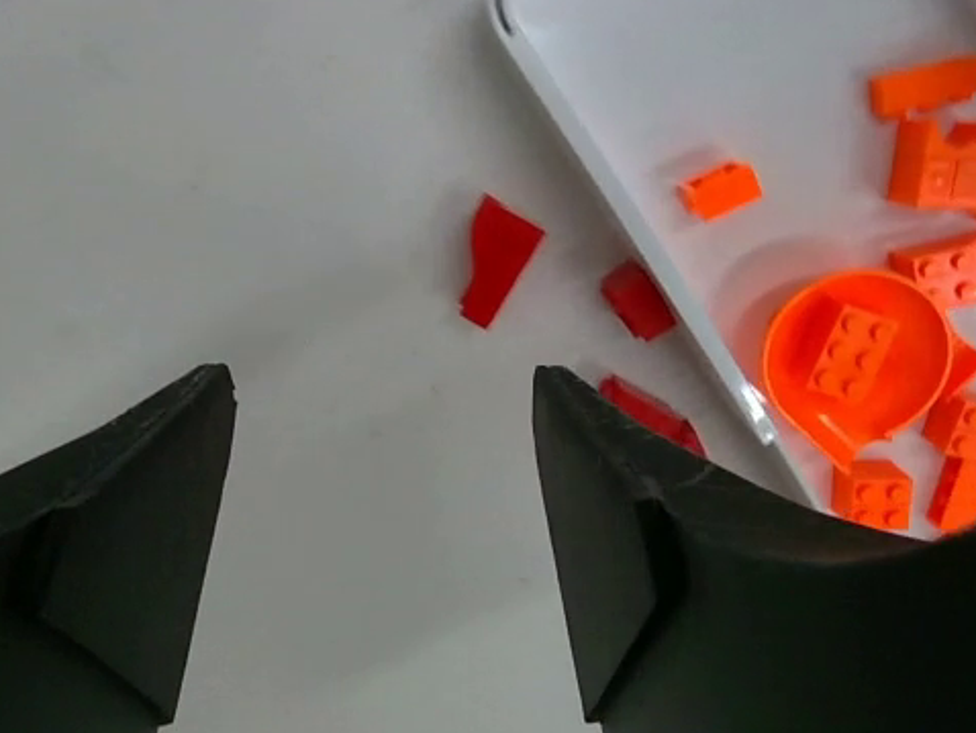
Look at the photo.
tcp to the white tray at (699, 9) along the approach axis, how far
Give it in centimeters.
~10.8 centimeters
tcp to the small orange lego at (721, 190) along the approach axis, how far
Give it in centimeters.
~6.8 centimeters
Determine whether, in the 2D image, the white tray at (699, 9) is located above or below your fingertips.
above
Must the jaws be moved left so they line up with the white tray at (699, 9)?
no
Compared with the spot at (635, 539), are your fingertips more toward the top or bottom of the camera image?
top
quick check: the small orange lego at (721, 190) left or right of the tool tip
right
